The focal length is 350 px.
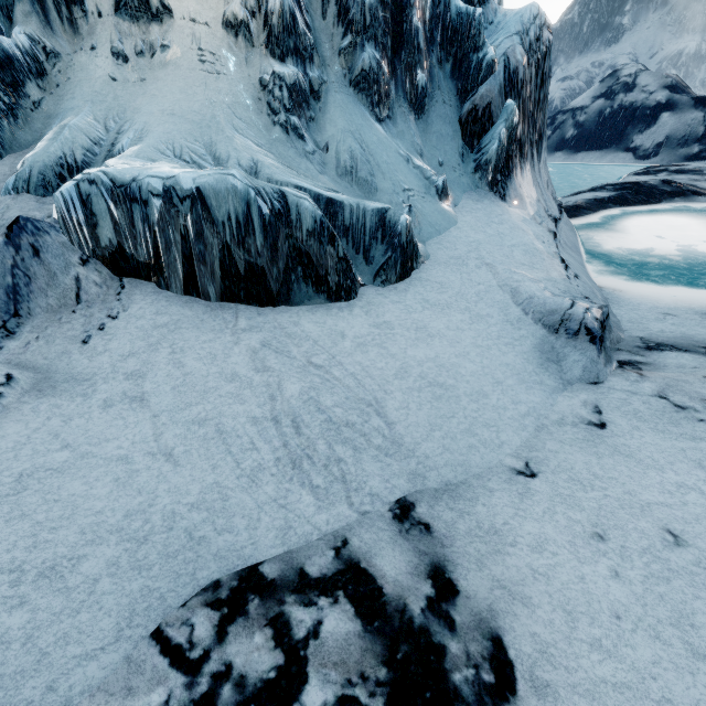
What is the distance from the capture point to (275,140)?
5.93 m

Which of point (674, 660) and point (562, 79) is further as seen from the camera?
point (562, 79)

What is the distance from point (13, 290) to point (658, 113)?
39.1 metres

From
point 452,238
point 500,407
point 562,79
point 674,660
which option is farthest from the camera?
point 562,79

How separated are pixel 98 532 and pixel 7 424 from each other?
4.37 feet

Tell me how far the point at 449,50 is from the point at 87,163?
26.8 ft

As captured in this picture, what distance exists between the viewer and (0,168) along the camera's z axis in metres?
4.63

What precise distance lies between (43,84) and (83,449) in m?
5.85

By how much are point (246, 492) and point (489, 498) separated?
2176 millimetres

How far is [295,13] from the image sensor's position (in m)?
6.15

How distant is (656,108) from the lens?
26.8m

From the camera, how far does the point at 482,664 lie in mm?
2205

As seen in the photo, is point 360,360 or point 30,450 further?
point 360,360

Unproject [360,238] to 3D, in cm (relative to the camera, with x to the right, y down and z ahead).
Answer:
(11, -172, 532)

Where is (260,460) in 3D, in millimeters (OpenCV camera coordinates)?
(-830, 969, 3182)

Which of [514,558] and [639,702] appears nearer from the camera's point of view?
[639,702]

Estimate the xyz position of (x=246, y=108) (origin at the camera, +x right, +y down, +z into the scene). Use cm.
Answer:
(-178, -409, 591)

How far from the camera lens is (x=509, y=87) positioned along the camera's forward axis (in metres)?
8.78

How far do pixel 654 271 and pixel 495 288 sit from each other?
667 centimetres

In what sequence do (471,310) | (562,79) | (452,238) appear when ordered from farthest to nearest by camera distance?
(562,79)
(452,238)
(471,310)

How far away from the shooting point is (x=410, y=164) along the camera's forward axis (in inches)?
298

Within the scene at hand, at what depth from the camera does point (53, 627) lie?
6.98ft

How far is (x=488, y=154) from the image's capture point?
8344 millimetres
